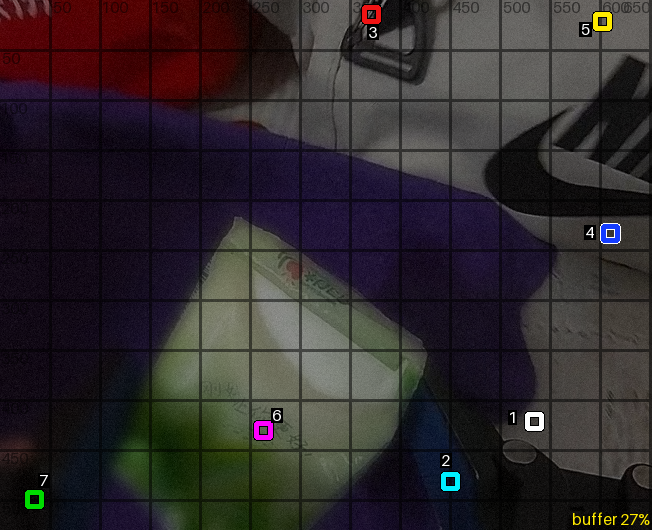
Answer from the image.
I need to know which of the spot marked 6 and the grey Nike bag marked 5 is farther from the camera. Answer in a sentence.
Ranking the spot marked 6 and the grey Nike bag marked 5 by depth, the farther comes out as the grey Nike bag marked 5.
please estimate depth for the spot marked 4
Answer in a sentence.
The range from the camera to the spot marked 4 is 172 millimetres.
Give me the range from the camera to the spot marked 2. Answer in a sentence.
Measured from the camera, the spot marked 2 is 80 millimetres away.
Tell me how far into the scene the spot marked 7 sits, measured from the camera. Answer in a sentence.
The z-distance from the camera to the spot marked 7 is 60 millimetres.
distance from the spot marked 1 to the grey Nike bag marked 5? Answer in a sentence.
Between the spot marked 1 and the grey Nike bag marked 5, the distance is 151 millimetres.
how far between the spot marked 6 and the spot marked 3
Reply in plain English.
Straight-line distance, the spot marked 6 to the spot marked 3: 141 millimetres.
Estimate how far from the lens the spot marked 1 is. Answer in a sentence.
In camera coordinates, the spot marked 1 has a depth of 173 millimetres.
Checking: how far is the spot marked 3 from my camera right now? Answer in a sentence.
The distance between the lens and the spot marked 3 is 153 millimetres.
